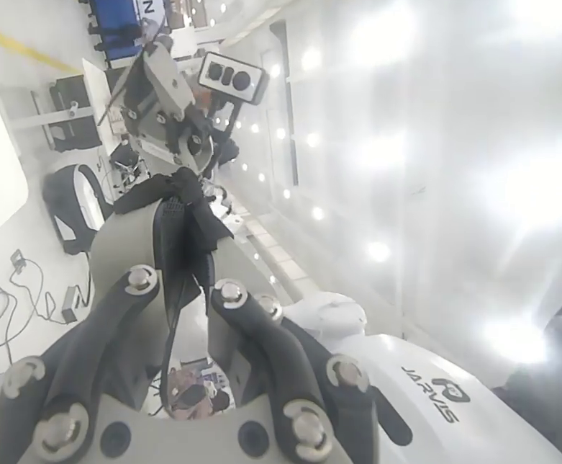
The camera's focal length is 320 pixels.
which of the spot at pixel (16,412) and the spot at pixel (54,179) does the camera see from farther away

the spot at pixel (54,179)

Depth estimate for the spot at pixel (47,173), please. (Unit: centimeters) A rough figure will do. Spell it out.

two hundred seven centimetres

How much more distant than the spot at pixel (91,442) is the spot at pixel (400,364) (centimeters)? A rough figure will do. Spell it out.

forty-two centimetres

